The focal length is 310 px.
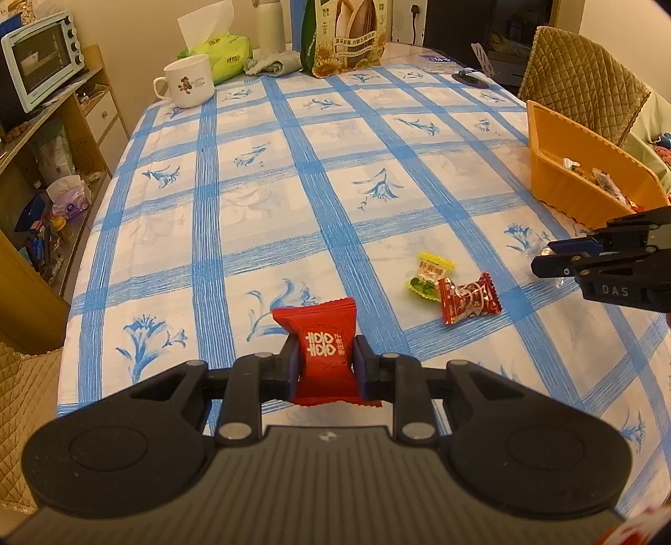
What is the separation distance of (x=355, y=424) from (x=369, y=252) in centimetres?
13.9

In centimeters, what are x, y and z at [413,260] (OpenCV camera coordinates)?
(7.1, -0.4, 25.4)

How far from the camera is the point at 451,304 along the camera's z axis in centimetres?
21.3

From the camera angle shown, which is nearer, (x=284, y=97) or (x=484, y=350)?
(x=484, y=350)

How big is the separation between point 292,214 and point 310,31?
0.40 meters

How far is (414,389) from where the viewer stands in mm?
79

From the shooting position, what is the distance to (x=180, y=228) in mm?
284

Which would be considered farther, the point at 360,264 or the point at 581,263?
the point at 360,264

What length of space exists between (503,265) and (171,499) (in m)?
0.28

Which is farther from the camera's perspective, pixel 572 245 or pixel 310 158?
pixel 310 158

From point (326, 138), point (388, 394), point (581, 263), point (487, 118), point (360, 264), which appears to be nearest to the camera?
point (388, 394)

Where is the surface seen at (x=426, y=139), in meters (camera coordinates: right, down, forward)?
(0.131, -0.167, 0.375)

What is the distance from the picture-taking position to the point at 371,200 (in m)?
0.30

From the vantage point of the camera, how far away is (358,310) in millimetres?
227

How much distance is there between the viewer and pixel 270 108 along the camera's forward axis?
1.434 ft

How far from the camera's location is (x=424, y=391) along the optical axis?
76mm

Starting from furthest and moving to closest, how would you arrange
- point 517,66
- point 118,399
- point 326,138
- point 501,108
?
point 517,66, point 501,108, point 326,138, point 118,399

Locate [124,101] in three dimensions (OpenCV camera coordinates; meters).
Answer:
(-0.881, -0.711, 1.006)

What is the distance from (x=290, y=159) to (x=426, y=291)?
0.22 meters

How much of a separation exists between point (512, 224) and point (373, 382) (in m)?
0.27

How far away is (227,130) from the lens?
0.40 meters

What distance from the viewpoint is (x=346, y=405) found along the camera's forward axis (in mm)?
186

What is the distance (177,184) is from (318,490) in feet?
1.17
